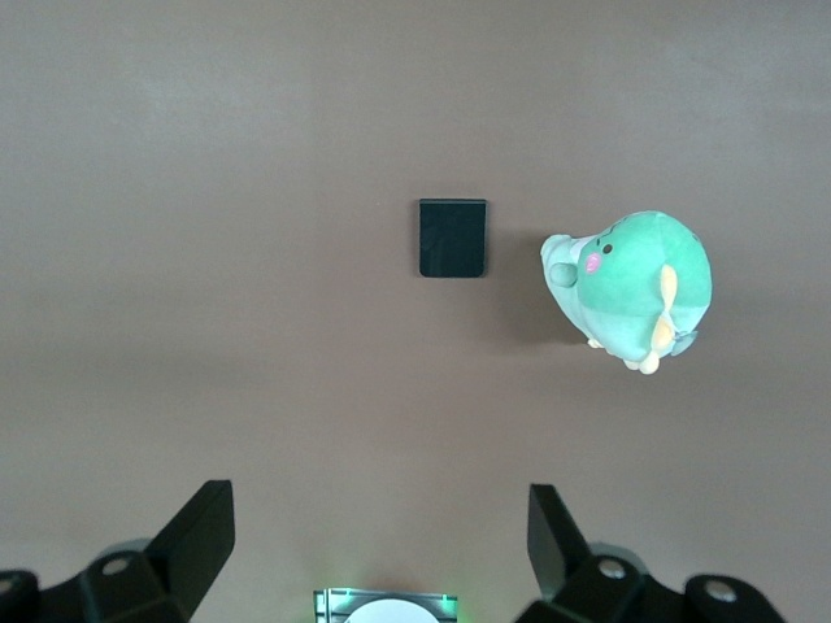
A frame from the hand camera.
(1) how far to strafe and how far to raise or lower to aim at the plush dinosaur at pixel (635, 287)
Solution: Move the gripper 18.1 centimetres to the right and 5.3 centimetres up.
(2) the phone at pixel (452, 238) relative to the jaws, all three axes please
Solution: The phone at pixel (452, 238) is 5.2 centimetres to the right, 9.7 centimetres up and 40.8 centimetres forward.
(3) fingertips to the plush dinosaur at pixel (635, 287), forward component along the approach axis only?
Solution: Roughly 23.1 centimetres.
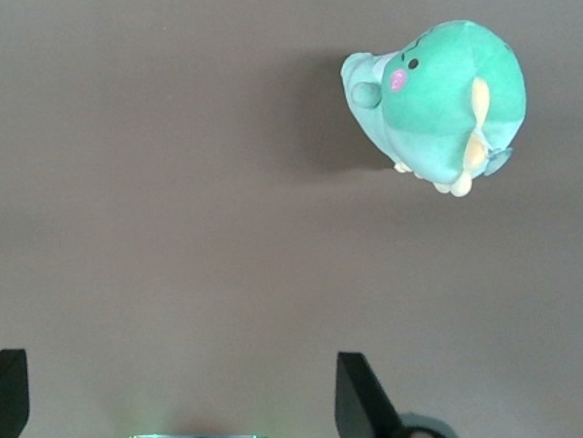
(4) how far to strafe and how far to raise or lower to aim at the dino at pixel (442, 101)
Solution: Move the gripper 17.3 centimetres to the right and 8.7 centimetres up.
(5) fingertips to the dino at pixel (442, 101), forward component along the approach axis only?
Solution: Roughly 22.4 centimetres.
